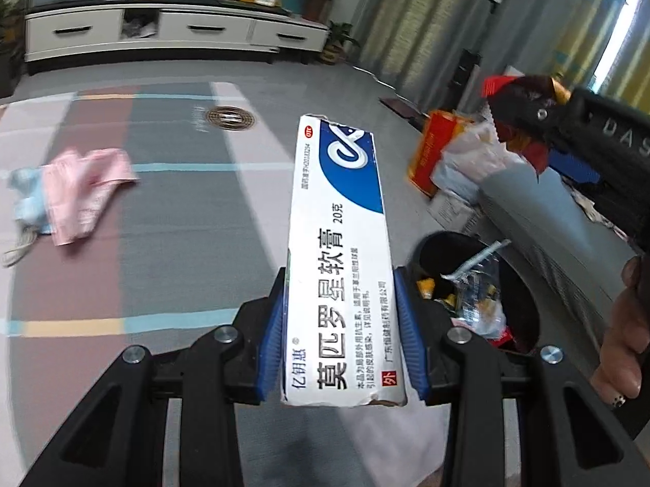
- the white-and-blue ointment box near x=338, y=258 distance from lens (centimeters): 11
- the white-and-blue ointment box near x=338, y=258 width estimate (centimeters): 4
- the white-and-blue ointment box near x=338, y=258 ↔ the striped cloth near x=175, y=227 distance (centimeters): 24
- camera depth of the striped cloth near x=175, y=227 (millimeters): 284
